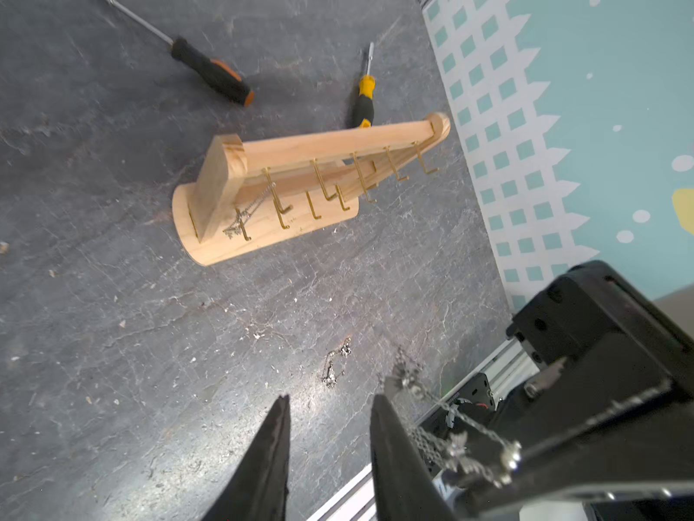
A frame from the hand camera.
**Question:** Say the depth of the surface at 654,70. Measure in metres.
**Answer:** 0.453

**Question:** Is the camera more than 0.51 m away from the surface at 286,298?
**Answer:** no

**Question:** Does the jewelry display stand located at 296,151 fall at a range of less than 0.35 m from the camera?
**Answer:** yes

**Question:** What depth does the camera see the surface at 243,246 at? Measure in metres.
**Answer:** 0.341

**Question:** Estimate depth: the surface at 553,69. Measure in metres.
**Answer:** 0.542

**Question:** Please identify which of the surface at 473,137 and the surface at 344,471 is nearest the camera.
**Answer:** surface at 344,471

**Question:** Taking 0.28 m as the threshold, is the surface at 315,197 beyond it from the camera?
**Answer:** yes

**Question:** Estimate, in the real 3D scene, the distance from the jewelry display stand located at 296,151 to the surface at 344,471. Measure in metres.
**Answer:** 0.381

